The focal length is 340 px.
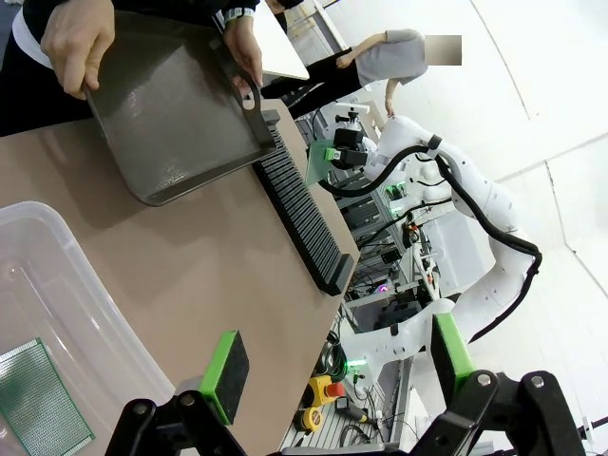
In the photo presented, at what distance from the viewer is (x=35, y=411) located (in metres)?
0.228

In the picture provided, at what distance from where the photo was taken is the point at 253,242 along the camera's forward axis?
2.200 ft

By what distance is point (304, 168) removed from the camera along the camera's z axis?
1.014 m

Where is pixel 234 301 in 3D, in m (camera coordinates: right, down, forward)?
(-0.116, 0.115, 0.560)

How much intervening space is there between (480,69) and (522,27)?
2.721 feet

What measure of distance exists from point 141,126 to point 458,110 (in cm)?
404.6

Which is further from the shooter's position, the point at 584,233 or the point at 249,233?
the point at 584,233

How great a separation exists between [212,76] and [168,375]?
0.511 m

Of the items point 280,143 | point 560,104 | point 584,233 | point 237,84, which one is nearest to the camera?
point 237,84

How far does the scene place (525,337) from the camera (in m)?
3.080

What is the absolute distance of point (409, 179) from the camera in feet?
10.625

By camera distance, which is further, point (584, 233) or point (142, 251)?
point (584, 233)

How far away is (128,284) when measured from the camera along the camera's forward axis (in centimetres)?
39.5

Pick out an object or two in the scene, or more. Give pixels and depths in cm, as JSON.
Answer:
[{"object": "tub", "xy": [66, 294], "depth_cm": 27.2}]

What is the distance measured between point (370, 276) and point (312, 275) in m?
2.361

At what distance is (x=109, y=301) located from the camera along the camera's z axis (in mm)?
261

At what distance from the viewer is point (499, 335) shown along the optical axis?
132.35 inches

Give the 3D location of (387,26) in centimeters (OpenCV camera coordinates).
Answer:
(97.9, -243.1, 347.1)
